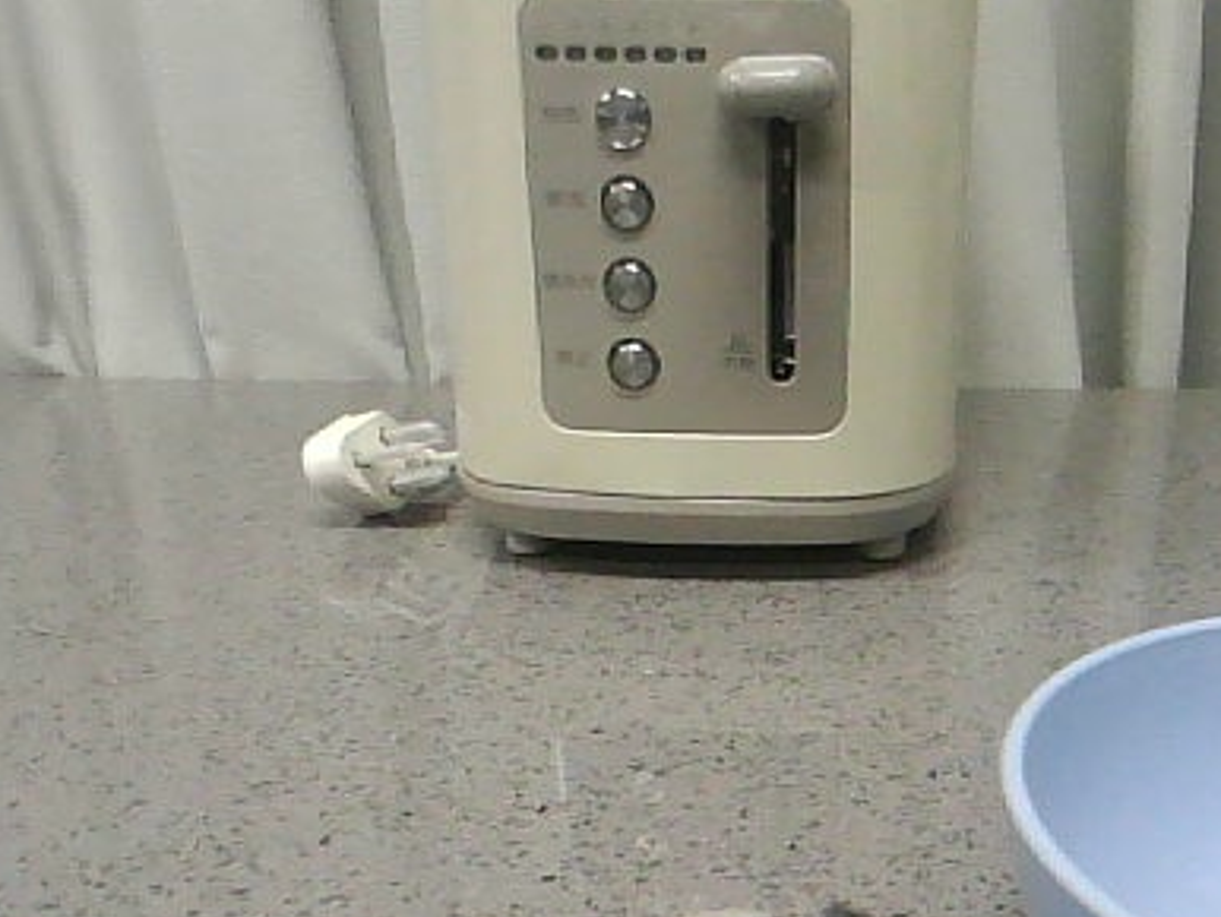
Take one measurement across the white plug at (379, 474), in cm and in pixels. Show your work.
Actual size ~ 3.4 cm
Opposite edges: (379, 412), (379, 516)
Size in pixels = 516 - 412 = 104 px
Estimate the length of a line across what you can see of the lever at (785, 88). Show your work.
Actual size ~ 3.0 cm
Opposite edges: (719, 88), (839, 88)
Size in pixels = 839 - 719 = 120 px
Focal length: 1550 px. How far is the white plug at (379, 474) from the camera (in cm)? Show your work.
Depth = focal length * actual size / size in pixels = 1550 * 3.4 / 104 = 50.7 cm
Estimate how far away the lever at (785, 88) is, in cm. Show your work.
Depth = focal length * actual size / size in pixels = 1550 * 3.0 / 120 = 38.8 cm
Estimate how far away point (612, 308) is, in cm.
41.8
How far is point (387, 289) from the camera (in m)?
0.68
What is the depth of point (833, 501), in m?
0.44
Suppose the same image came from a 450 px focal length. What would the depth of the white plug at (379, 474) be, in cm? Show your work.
Depth = focal length * actual size / size in pixels = 450 * 3.4 / 104 = 14.7 cm
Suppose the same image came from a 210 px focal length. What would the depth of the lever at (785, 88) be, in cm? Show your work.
Depth = focal length * actual size / size in pixels = 210 * 3.0 / 120 = 5.2 cm
